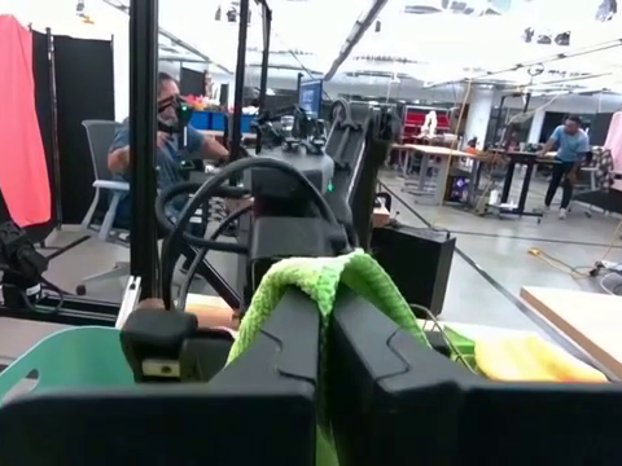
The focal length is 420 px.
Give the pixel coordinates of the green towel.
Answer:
(323,291)

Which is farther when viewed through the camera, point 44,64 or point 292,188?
point 44,64

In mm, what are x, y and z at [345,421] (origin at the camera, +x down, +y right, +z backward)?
(35, 6, -78)

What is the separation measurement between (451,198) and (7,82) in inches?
207.26

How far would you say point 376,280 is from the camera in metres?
0.103

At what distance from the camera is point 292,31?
504.7 cm

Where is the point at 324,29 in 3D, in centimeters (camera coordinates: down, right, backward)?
(-243.0, 15.2, -503.3)

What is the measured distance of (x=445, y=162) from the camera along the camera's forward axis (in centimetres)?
579.6

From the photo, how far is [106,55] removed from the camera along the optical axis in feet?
11.410

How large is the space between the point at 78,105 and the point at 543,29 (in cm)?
521.5

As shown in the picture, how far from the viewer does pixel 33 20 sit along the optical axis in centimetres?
327.9

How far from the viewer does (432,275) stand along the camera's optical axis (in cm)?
276.9

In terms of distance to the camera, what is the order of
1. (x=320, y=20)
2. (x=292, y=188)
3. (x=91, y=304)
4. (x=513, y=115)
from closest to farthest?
(x=292, y=188)
(x=91, y=304)
(x=320, y=20)
(x=513, y=115)

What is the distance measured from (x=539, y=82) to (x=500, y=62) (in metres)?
0.548

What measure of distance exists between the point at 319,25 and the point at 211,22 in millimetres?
1270

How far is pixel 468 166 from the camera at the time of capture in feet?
19.442

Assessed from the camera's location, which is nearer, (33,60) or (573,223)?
(33,60)

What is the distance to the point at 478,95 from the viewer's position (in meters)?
5.639
